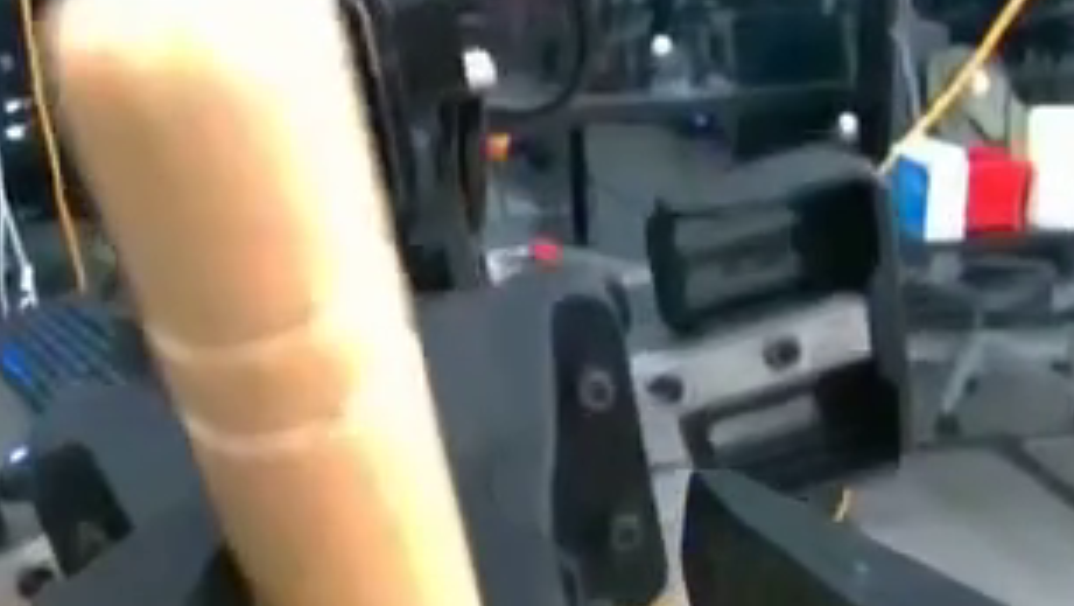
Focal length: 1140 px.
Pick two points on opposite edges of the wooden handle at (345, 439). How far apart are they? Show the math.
Physical size ≈ 1.7 cm
Opposite edges: (205, 474), (436, 417)
Apparent size = √((436 − 205)² + (474 − 417)²) = 238 px
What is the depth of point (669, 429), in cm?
18.1
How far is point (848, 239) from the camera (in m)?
0.178
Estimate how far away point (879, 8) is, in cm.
382.7
